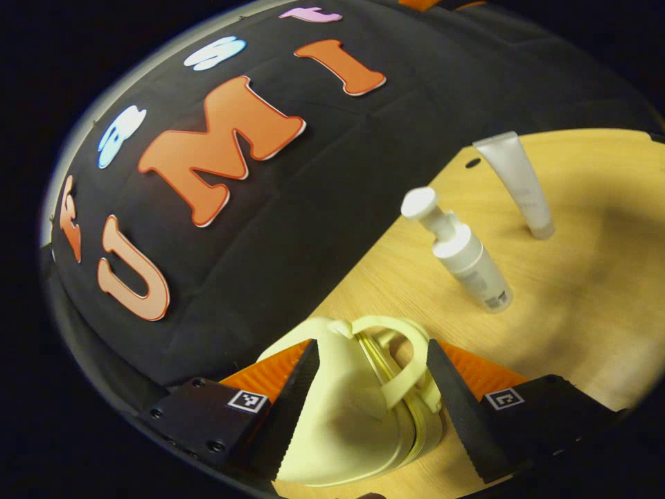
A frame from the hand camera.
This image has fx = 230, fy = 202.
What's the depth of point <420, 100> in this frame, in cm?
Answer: 36.0cm
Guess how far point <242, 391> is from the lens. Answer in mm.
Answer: 69mm
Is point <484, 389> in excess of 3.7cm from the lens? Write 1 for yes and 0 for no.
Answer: 1
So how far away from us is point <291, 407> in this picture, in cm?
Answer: 8.0cm
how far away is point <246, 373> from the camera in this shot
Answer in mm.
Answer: 93mm
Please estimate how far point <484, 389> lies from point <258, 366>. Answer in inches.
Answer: 4.5in
